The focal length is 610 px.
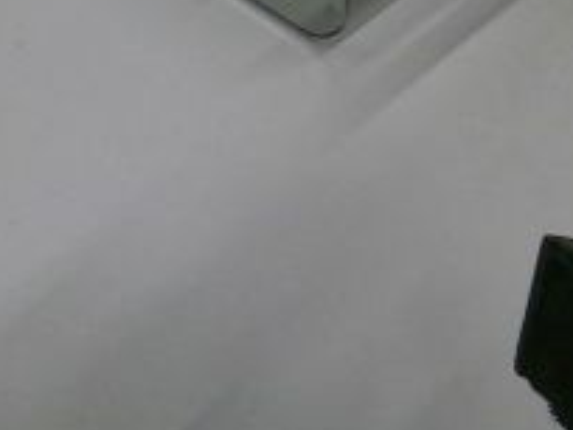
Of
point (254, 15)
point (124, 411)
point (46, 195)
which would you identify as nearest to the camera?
point (124, 411)

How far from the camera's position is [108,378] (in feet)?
0.44

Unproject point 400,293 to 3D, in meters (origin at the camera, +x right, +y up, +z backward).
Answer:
(0.025, -0.018, -0.146)

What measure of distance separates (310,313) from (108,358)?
1.91 inches

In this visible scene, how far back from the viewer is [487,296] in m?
0.15

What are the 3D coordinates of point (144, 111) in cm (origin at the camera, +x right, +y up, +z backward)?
(-4.2, 3.1, -17.6)

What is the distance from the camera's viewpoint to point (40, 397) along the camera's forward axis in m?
0.13

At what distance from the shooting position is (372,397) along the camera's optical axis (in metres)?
0.13

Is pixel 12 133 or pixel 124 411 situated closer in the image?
pixel 124 411

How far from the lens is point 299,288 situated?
0.15 meters

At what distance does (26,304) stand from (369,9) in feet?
0.44

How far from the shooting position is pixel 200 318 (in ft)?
0.47

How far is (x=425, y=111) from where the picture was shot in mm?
174

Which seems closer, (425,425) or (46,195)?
(425,425)

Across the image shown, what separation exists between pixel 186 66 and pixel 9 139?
2.28 inches

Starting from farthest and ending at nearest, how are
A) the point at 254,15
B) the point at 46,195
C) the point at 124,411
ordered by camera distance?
the point at 254,15, the point at 46,195, the point at 124,411

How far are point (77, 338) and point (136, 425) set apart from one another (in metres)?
0.03

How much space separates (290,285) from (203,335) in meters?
0.02

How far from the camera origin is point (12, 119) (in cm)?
17.6

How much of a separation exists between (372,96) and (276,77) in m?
0.03

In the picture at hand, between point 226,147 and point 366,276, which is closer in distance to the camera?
point 366,276

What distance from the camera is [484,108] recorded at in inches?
6.86

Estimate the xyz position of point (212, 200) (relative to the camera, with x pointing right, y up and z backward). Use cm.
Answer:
(-2.0, 0.4, -16.0)
